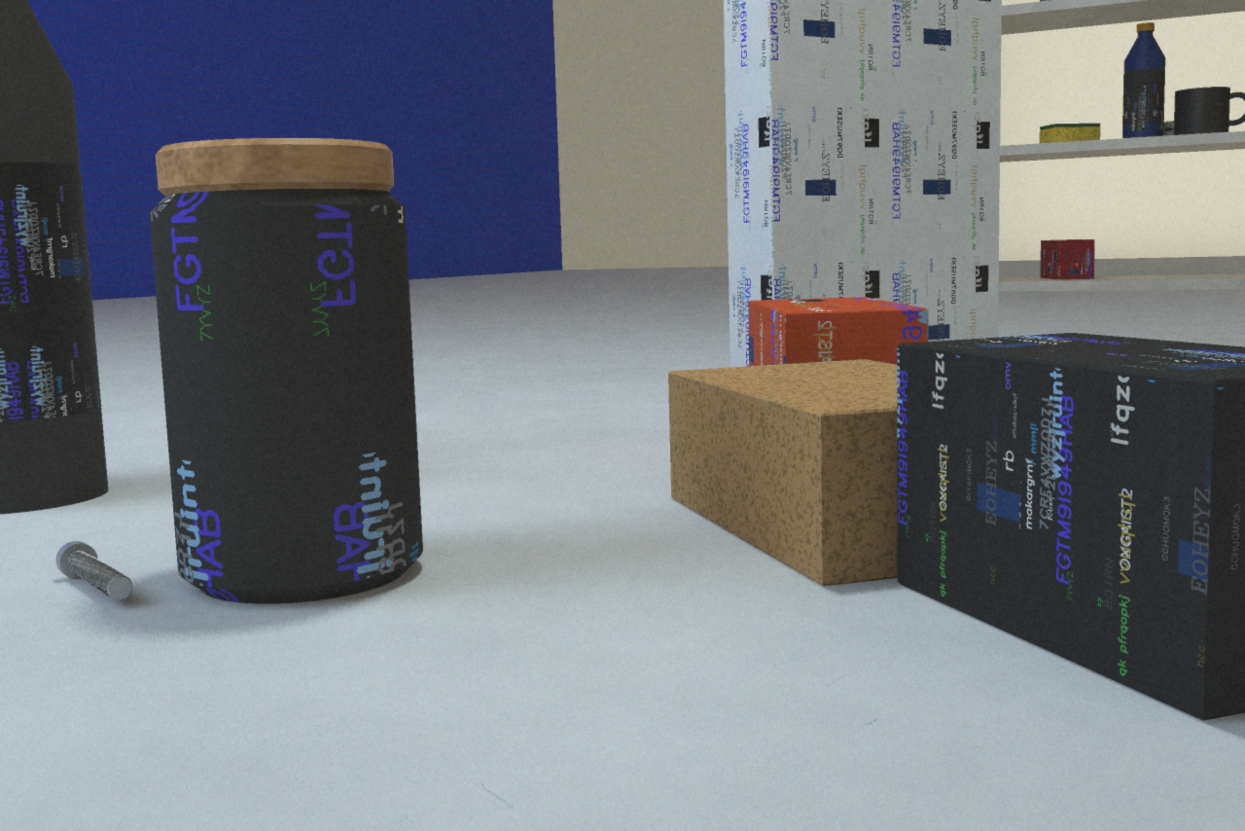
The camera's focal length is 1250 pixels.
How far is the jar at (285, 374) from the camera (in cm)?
37.9
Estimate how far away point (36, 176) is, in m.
0.538
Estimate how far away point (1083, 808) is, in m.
0.236
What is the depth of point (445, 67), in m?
4.858
